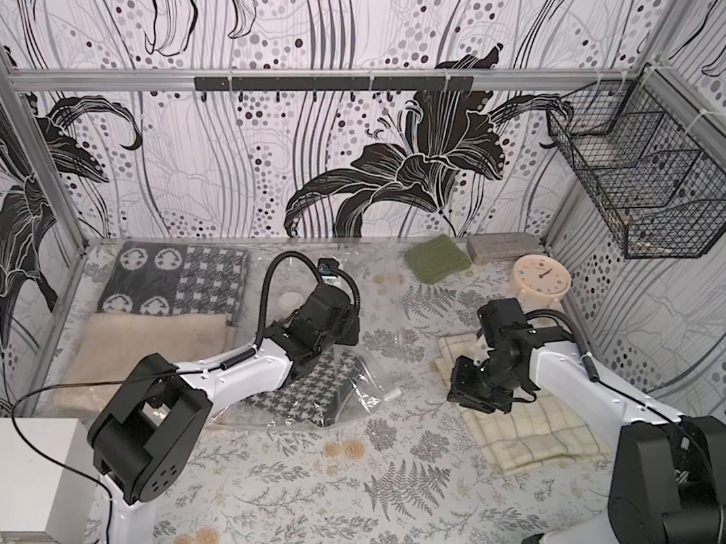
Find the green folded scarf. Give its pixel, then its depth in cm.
(432, 259), 114.9 cm
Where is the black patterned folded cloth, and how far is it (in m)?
(140, 278), 1.134 m
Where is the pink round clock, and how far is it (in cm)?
(538, 274), 112.8 cm
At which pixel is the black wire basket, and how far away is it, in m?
(650, 171), 0.902 m
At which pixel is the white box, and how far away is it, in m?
(37, 483), 0.724 m
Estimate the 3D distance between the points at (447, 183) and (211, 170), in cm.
54.7
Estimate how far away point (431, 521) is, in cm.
82.0
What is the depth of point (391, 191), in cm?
117.5
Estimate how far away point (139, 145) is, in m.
1.073
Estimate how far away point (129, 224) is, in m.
1.239
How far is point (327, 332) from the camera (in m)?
0.735
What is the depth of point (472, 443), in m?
0.900
